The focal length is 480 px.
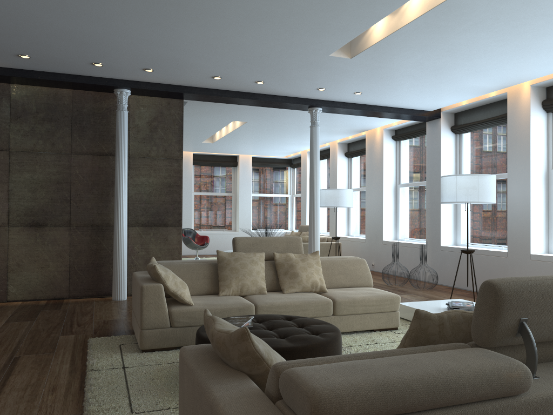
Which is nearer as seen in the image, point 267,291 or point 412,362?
point 412,362

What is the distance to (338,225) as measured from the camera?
1190 cm

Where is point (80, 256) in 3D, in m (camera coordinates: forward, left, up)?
(6.66, 2.72, -0.69)

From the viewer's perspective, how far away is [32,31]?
4795 mm

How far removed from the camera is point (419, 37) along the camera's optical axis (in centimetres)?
488

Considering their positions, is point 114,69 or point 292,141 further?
point 292,141

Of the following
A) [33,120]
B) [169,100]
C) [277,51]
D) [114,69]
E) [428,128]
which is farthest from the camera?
[428,128]

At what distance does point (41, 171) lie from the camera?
650cm

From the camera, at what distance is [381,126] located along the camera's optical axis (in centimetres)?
1006

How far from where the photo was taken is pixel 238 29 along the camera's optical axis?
15.4ft

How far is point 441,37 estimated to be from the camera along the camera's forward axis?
4.87 metres

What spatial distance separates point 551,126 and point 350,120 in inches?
136

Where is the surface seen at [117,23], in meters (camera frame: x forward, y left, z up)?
(4.57, 1.51, 1.76)

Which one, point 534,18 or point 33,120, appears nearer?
point 534,18

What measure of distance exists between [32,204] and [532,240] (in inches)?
269

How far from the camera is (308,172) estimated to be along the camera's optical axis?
44.8ft

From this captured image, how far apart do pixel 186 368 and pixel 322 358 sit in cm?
63

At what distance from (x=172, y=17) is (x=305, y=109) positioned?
3607 millimetres

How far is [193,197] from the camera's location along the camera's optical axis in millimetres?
14343

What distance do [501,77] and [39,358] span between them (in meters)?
6.13

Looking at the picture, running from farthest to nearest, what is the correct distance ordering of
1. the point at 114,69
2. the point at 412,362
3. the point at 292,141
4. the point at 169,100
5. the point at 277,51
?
1. the point at 292,141
2. the point at 169,100
3. the point at 114,69
4. the point at 277,51
5. the point at 412,362

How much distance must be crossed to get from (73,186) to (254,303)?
11.9ft

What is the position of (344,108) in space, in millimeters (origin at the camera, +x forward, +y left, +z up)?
(7660, -1093, 1585)
